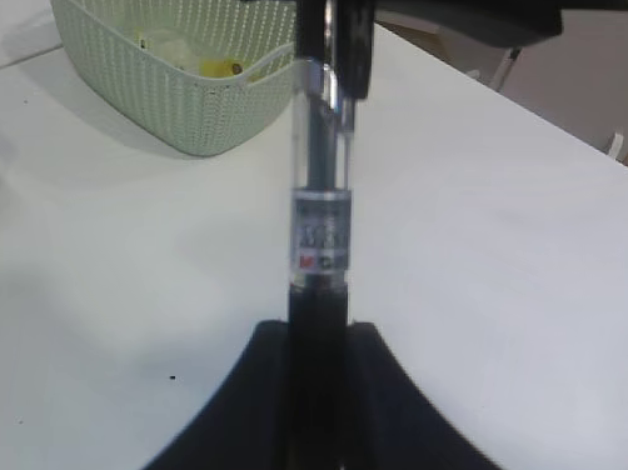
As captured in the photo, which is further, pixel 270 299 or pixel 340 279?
pixel 270 299

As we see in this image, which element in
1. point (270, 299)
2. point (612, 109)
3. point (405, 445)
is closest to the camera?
point (405, 445)

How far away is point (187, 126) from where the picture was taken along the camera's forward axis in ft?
1.572

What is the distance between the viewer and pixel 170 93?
1.487 feet

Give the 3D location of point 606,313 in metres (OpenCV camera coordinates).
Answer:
(0.228, 0.061, 0.491)

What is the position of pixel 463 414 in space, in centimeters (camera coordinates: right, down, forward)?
(9.7, 11.6, 40.8)

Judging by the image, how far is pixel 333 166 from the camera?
0.103m

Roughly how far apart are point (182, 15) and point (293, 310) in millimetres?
562

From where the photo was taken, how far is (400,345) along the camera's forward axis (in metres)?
0.432

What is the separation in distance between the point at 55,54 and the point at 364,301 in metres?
0.368

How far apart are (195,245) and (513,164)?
32.1 centimetres

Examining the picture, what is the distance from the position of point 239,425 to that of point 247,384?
0.011 meters

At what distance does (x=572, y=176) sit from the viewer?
0.598 m

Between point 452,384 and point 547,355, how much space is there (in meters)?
0.083

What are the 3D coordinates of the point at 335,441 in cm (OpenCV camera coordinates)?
(0.4, 3.6, 11.0)

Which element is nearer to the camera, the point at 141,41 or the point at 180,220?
the point at 180,220

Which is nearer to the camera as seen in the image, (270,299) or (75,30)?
(270,299)

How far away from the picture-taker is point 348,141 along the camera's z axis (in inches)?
4.12

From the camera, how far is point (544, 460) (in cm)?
39.9

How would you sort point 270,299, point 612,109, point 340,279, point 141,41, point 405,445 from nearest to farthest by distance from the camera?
point 405,445
point 340,279
point 270,299
point 141,41
point 612,109

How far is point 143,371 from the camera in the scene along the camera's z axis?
1.254 ft

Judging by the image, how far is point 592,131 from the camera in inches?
69.72

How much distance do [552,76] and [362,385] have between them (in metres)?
1.754
